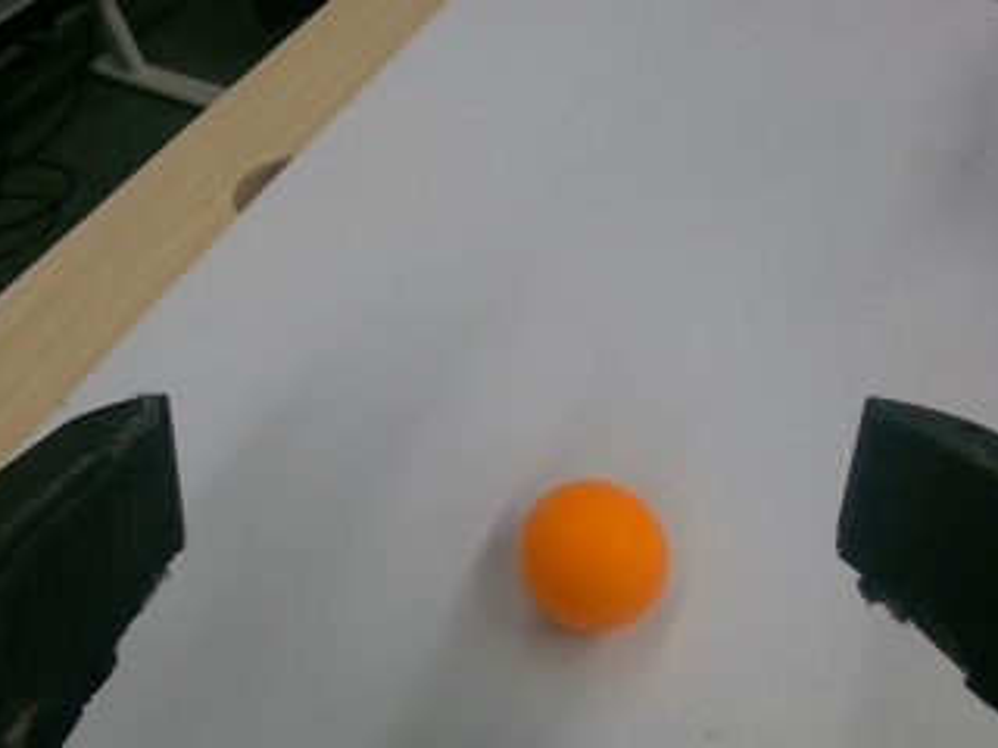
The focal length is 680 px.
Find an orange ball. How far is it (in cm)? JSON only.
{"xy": [594, 550], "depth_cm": 17.2}
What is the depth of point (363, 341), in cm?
26.2
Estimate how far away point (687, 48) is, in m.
0.346
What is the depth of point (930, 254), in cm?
26.1
